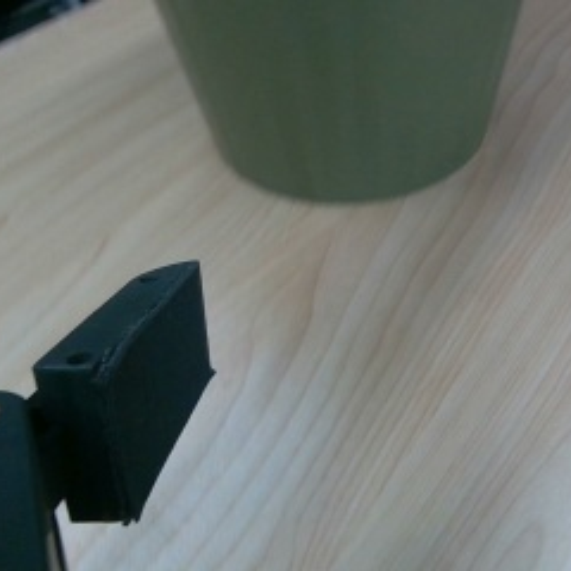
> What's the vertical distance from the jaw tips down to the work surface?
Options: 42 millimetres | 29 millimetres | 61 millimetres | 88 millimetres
88 millimetres
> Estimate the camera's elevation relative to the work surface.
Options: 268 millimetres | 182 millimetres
182 millimetres
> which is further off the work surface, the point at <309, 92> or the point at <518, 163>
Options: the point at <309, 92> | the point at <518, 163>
the point at <309, 92>
